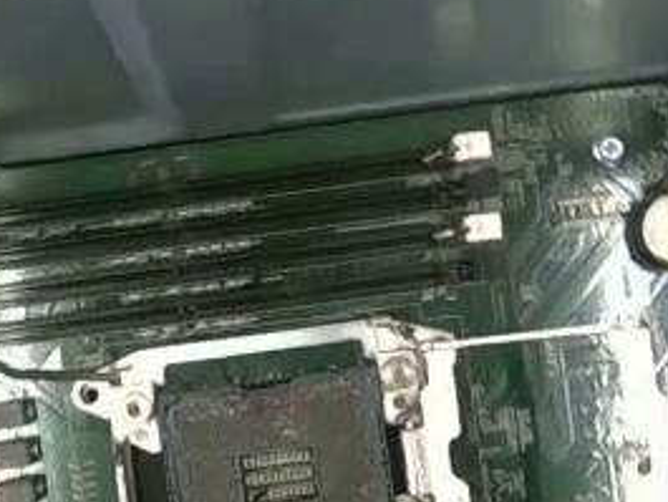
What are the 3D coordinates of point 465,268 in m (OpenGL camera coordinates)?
(0.033, -0.005, -0.259)

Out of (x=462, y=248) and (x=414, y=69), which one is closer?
(x=414, y=69)

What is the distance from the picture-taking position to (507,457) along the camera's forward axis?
0.882ft

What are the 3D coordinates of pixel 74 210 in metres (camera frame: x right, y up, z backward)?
(-0.069, 0.011, -0.264)

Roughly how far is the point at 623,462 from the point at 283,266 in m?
0.105

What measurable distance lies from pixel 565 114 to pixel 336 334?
3.37 inches

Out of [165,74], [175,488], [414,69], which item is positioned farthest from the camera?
[175,488]

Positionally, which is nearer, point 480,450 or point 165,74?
point 165,74

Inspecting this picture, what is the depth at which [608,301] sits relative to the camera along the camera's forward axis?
0.274m

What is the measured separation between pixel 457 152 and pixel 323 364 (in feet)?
0.212

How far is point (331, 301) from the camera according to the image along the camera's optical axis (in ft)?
0.876

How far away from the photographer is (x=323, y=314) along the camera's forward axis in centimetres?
26.7

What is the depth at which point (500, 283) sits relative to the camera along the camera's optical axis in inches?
10.72

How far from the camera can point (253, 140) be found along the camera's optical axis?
0.270 metres

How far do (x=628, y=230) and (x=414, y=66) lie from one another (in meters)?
0.082

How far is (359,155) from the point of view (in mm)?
269

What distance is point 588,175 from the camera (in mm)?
276

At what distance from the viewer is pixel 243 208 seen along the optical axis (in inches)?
10.53

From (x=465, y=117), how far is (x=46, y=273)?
0.119 meters

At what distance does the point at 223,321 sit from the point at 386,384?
46 mm

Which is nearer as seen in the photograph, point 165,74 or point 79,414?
point 165,74

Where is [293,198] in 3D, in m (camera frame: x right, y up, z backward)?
(-0.011, 0.014, -0.269)

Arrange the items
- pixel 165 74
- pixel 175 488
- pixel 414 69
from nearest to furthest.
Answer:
1. pixel 165 74
2. pixel 414 69
3. pixel 175 488
